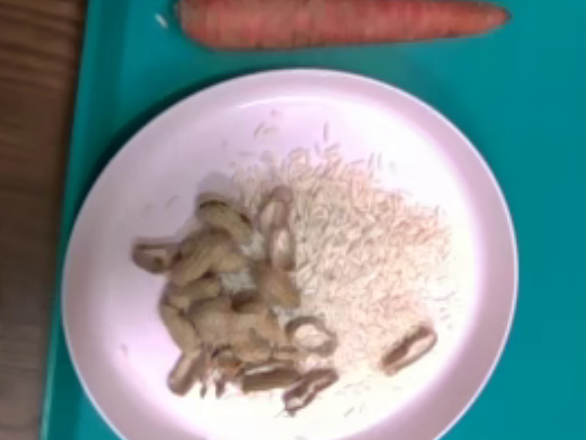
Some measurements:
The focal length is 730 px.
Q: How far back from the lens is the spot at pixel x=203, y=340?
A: 30.2 cm
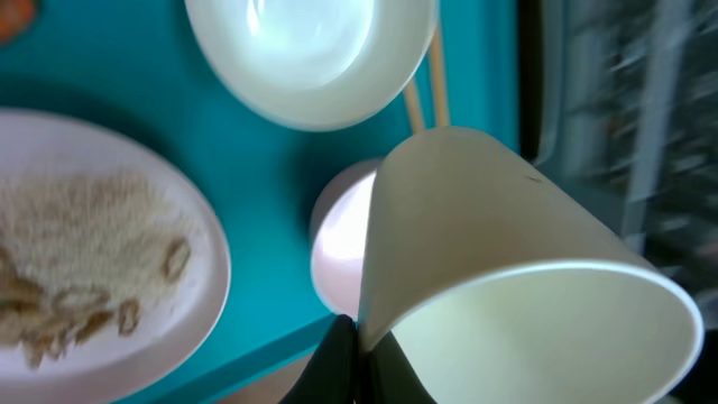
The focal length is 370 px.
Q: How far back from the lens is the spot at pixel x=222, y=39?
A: 16.7 cm
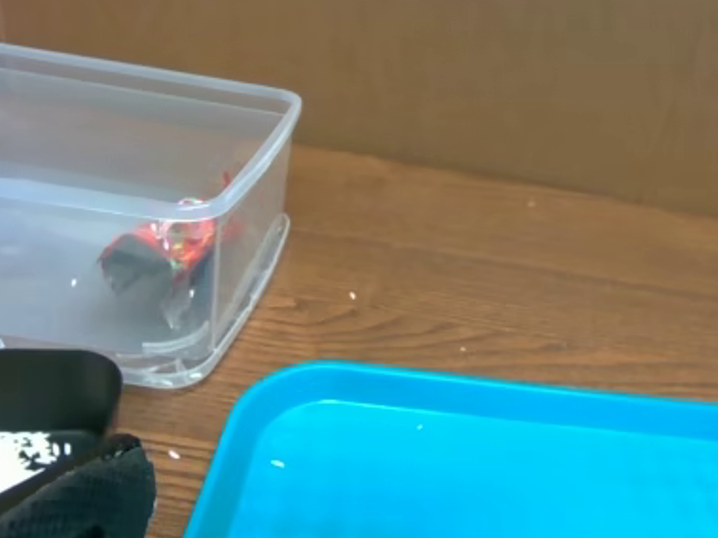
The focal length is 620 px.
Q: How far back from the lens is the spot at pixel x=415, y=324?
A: 39.3 cm
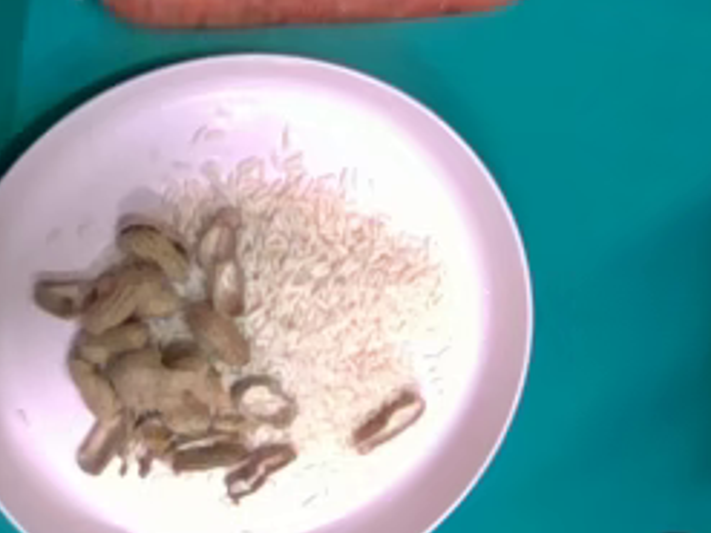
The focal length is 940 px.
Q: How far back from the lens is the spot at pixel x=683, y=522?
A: 38.5 cm
